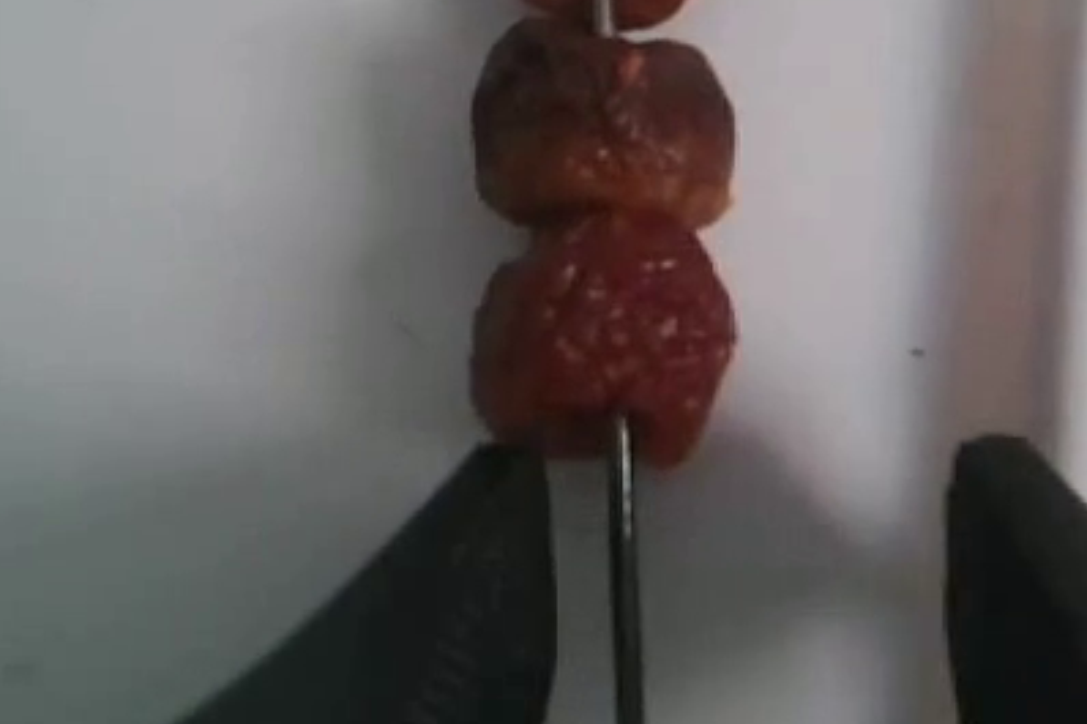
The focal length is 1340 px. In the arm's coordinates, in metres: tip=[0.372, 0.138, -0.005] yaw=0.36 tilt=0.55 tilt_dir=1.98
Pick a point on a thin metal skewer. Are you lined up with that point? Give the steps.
Thin metal skewer: at (618, 531)
Spot straight below the gripper: (755, 534)
Gap right in the image ~ -0.011 m
Gap up in the image ~ 0.001 m
Image right, in the arm's axes = (cos(yaw), sin(yaw)) = (cos(0.36), sin(0.36)) = (0.936, 0.352)
Image up, in the arm's axes = (-sin(yaw), cos(yaw)) = (-0.352, 0.936)
Move = gap right * image right + gap up * image up = -0.011 * (0.936, 0.352) + 0.001 * (-0.352, 0.936) = (-0.011, -0.003) m
Target = tip + move = (0.372, 0.138) + (-0.011, -0.003) = (0.361, 0.135) m
Distance to move = sqrt((-0.011)**2 + (-0.003)**2) = 0.011 m
Lined up (within 0.02 m)? 0.011 < 0.02, so yes
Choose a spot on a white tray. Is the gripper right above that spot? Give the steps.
White tray: at (187, 12)
Spot straight below the gripper: (755, 534)
Gap right in the image ~ -0.062 m
Gap up in the image ~ 0.054 m
Image right, in the arm's axes = (cos(yaw), sin(yaw)) = (cos(0.36), sin(0.36)) = (0.936, 0.352)
Image up, in the arm's axes = (-sin(yaw), cos(yaw)) = (-0.352, 0.936)
Move = gap right * image right + gap up * image up = -0.062 * (0.936, 0.352) + 0.054 * (-0.352, 0.936) = (-0.077, 0.029) m
Target = tip + move = (0.372, 0.138) + (-0.077, 0.029) = (0.295, 0.167) m
Distance to move = sqrt((-0.077)**2 + 0.029**2) = 0.082 m
Lined up (within 0.02 m)? 0.082 >= 0.02, so no
